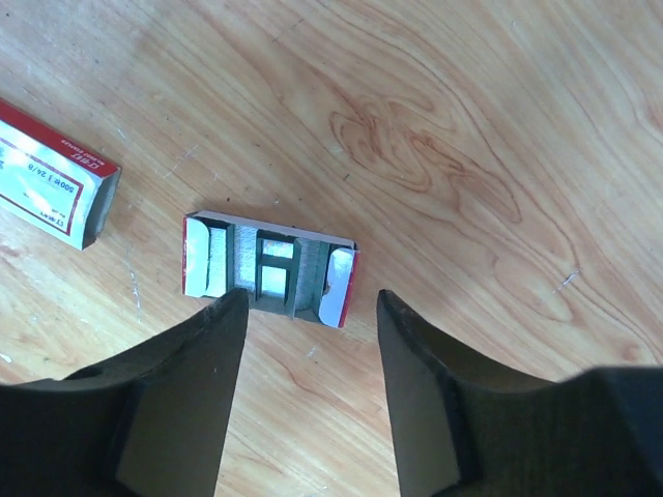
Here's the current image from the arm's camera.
[request] Could you figure out which of point (89, 258) and point (553, 40) is farther away?
Options: point (553, 40) | point (89, 258)
[reply] point (89, 258)
[request] How far from the camera would you say point (361, 143) is?
Options: 33 cm | 15 cm
[reply] 15 cm
[request] How far is point (185, 113) from where the picture was taken?
Options: 29 cm | 16 cm
[reply] 16 cm
[request] camera to point (325, 55) distance pls
Options: 28 cm | 14 cm
[reply] 14 cm
